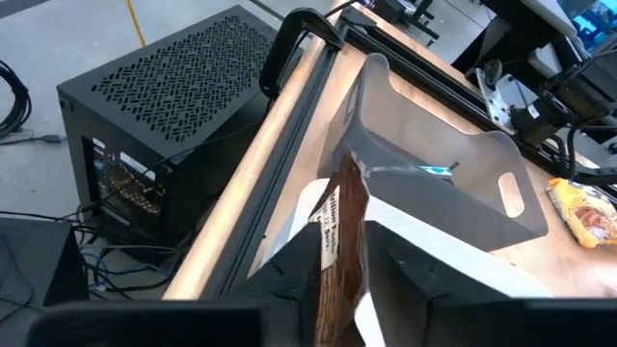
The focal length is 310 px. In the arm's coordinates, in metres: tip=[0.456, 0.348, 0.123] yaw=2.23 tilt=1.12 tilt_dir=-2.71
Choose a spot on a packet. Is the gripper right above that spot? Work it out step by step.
Packet: pixel (342, 242)
Going straight down, the gripper lands at: (337, 234)
Gap right in the image ≈ 0.002 m
Gap up in the image ≈ -0.003 m
Image right, in the arm's axes = (cos(yaw), sin(yaw)) = (cos(2.23), sin(2.23)) = (-0.612, 0.790)
Image up, in the arm's axes = (-sin(yaw), cos(yaw)) = (-0.790, -0.612)
Move = gap right · image right + gap up · image up = 0.002 · (-0.612, 0.790) + (-0.003) · (-0.790, -0.612) = (0.001, 0.003) m
Target = tip + move = (0.456, 0.348) + (0.001, 0.003) = (0.457, 0.351) m
Distance to move = √(0.001² + 0.003²) = 0.003 m
Lined up (within 0.02 m)? 0.003 < 0.02, so yes
